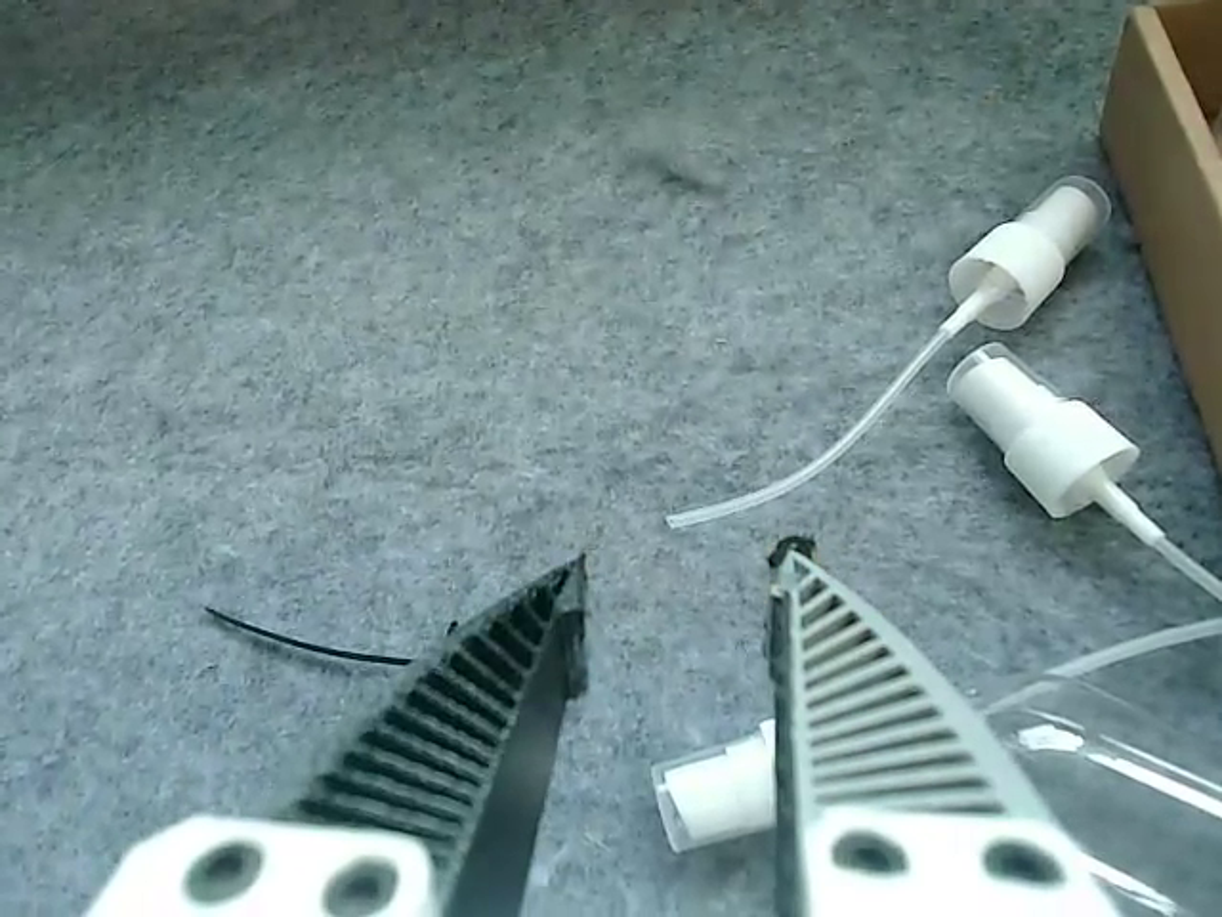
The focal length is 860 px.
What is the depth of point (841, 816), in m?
0.080
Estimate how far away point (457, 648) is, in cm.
11.4
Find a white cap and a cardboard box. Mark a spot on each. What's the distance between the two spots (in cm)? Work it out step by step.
White cap: pixel (1033, 247), depth ≈ 21.7 cm
Cardboard box: pixel (1165, 94), depth ≈ 20.5 cm
Gap across the image ≈ 4.3 cm
Depth gap = 21.7 - 20.5 = 1.2 cm
Straight-line distance = sqrt(gap across the image^2 + depth gap^2) = sqrt(4.3^2 + 1.2^2) = 4.5 cm
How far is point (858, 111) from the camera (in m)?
0.279
